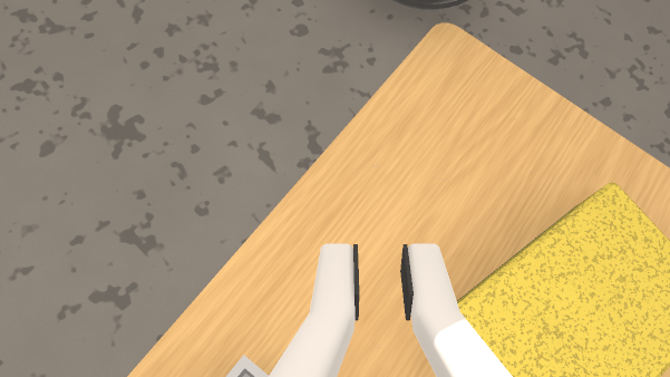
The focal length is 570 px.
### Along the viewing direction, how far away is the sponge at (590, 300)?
9.1 inches

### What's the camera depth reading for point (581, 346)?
8.8 inches

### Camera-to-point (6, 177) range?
10.0 inches

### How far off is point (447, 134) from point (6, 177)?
8.2 inches

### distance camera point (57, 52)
11.1 inches

